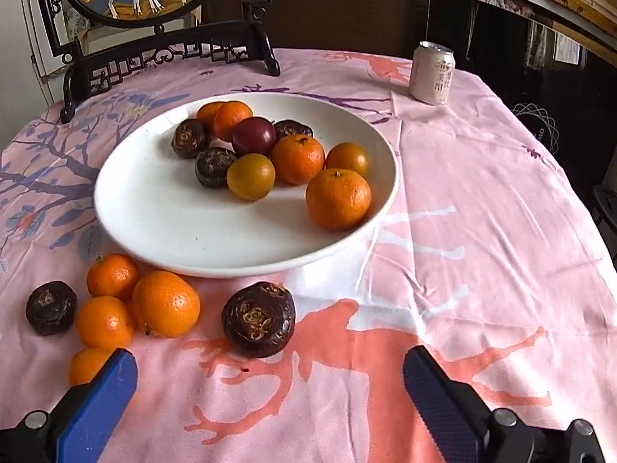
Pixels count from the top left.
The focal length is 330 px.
Planning a pinch grasp on the dark wrinkled fruit seen at [257, 319]: how wide is it? (in cm) Number only.
4.0
How do the drink can seen at [433, 63] and the white plate seen at [152, 205] compare, which is closer to the camera?
white plate
Distance between the white plate seen at [152, 205] and the drink can seen at [433, 63] please
(in cm) Number only.
40.7
So how far away from us is the dark wrinkled fruit seen at [257, 319] in this picture? (in cm) Number only.
17.3
